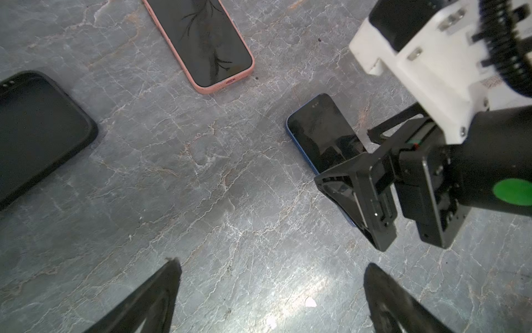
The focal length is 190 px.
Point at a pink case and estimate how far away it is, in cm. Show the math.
Pixel: (202, 43)
Opposite edges: (172, 51), (230, 17)
Size in pixels = sqrt((230 - 172)^2 + (51 - 17)^2) = 67 px
Actual size: about 7.7 cm
Distance from the camera = focal length * actual size / size in pixels = 190 * 7.7 / 67 = 21.8 cm
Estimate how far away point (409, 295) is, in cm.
7.1
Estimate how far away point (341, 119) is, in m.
0.227
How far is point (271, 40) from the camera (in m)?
0.233
